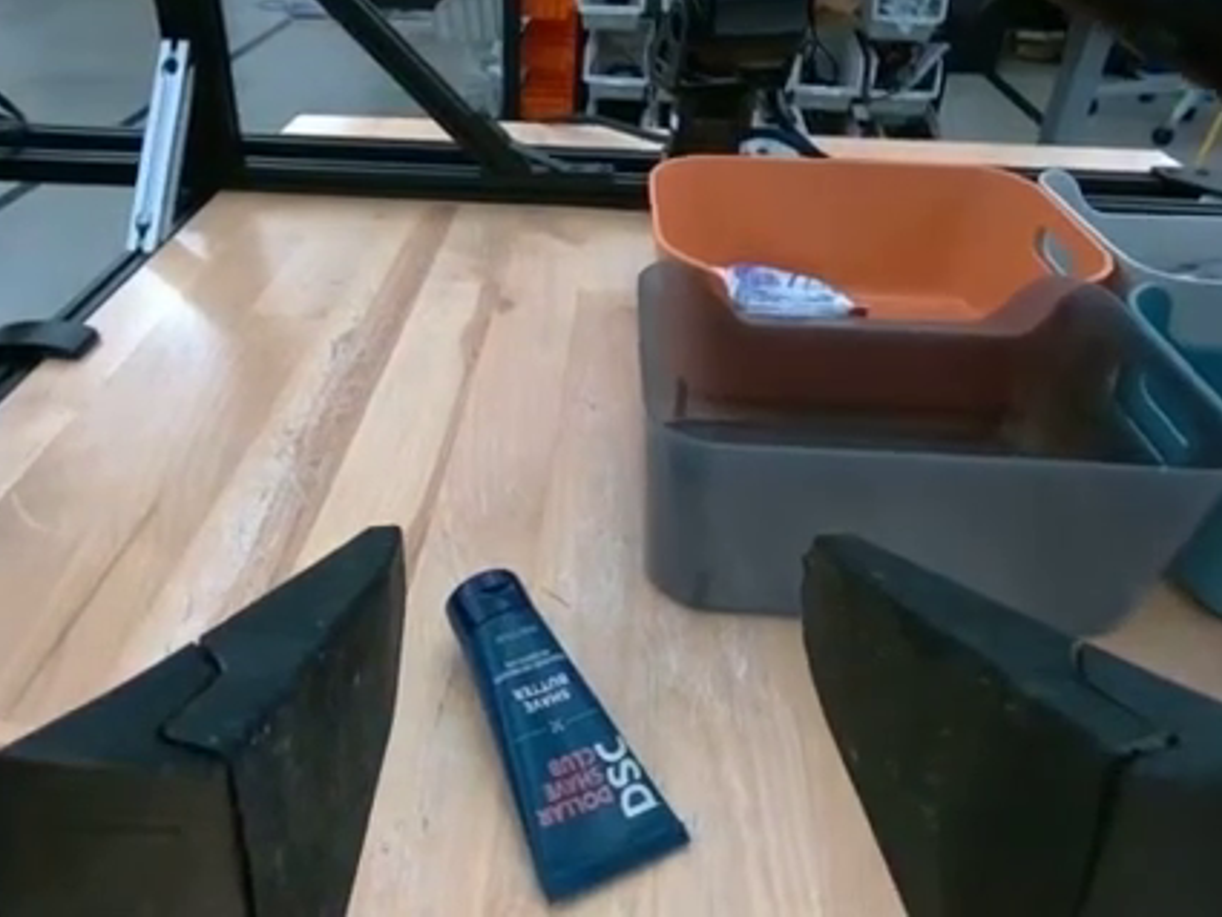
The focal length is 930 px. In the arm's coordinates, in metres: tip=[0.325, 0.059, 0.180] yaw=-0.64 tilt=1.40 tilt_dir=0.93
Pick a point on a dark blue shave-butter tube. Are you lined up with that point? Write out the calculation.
Dark blue shave-butter tube: pixel (602, 826)
Where the gripper would land, going straight down: below the picture
Gap right in the picture ≈ 0.011 m
Gap up in the picture ≈ 0.083 m
Picture right, in the arm's axes = (cos(yaw), sin(yaw)) = (cos(-0.64), sin(-0.64)) = (0.802, -0.597)
Picture up, in the arm's axes = (-sin(yaw), cos(yaw)) = (0.597, 0.802)
Move = gap right * picture right + gap up * picture up = 0.011 * (0.802, -0.597) + 0.083 * (0.597, 0.802) = (0.058, 0.060) m
New position = tip + move = (0.325, 0.059) + (0.058, 0.060) = (0.383, 0.119) m
Length of the move = sqrt(0.058^2 + 0.060^2) = 0.083 m
Lined up (within 0.02 m)? 0.083 >= 0.02, so no
